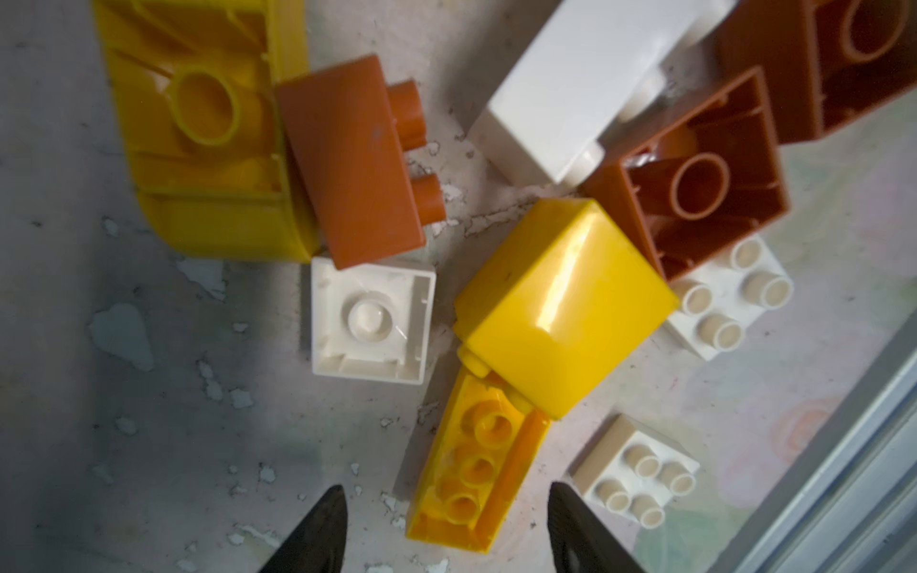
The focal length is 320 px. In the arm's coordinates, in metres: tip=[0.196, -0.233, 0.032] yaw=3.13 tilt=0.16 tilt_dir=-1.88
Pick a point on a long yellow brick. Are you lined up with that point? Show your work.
Long yellow brick: at (472, 476)
Where the gripper would land: (442, 465)
Error right in the image ≈ 0.010 m
Error up in the image ≈ -0.003 m
Image right, in the arm's axes = (cos(yaw), sin(yaw)) = (cos(3.13), sin(3.13)) = (-1.000, 0.012)
Image up, in the arm's axes = (-sin(yaw), cos(yaw)) = (-0.012, -1.000)
Move = error right · image right + error up · image up = 0.010 · (-1.000, 0.012) + (-0.003) · (-0.012, -1.000) = (-0.010, 0.003) m
Target = tip + move = (0.196, -0.233) + (-0.010, 0.003) = (0.186, -0.230) m
Length of the move = √((-0.010)² + 0.003²) = 0.010 m
Lined up (within 0.02 m)? 0.010 < 0.02, so yes
